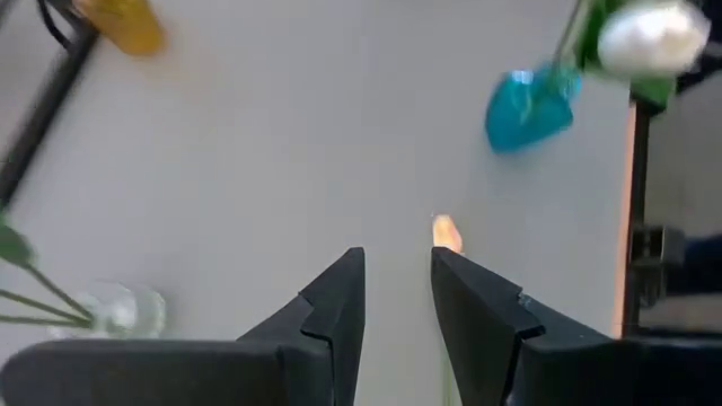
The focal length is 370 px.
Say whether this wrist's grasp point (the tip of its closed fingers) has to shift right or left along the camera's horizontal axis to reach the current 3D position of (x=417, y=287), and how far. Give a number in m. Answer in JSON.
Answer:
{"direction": "right", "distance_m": 0.053}

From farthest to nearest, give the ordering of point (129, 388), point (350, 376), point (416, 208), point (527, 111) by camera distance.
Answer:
point (416, 208)
point (527, 111)
point (350, 376)
point (129, 388)

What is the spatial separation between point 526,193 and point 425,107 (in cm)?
17.2

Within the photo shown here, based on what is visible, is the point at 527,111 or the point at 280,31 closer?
the point at 527,111

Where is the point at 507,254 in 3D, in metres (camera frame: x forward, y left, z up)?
(0.449, -0.176, -0.059)

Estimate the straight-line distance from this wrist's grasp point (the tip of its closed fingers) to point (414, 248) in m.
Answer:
0.33

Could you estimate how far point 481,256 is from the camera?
44.5 centimetres

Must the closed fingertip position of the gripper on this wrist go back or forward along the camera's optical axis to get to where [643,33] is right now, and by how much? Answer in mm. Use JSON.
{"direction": "forward", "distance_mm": 173}

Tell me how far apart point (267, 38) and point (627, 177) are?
0.52m

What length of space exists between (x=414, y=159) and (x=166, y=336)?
348 millimetres

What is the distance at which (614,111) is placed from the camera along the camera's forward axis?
51.9 centimetres

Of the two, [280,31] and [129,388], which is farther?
[280,31]

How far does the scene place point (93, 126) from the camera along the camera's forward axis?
0.44 m

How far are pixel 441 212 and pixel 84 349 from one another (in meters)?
0.44

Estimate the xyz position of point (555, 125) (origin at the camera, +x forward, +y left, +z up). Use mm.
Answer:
(402, -212, 89)

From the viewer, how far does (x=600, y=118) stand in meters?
0.51

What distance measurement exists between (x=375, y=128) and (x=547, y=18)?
1.048ft

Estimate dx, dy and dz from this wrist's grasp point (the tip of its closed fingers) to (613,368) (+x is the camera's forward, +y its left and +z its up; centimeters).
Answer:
(-7.1, -1.7, 0.2)

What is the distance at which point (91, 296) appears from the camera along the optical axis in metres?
0.32

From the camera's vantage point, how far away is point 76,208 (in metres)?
0.41

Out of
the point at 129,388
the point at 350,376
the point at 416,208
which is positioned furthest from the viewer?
the point at 416,208

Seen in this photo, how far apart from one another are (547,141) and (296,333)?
518 mm

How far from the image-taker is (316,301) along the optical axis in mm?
72

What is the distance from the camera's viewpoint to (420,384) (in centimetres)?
39.7

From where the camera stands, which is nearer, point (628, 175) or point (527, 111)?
point (527, 111)

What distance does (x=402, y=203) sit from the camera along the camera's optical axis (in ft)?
1.48

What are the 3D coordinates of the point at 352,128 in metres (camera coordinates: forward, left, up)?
(0.465, 0.015, 0.100)
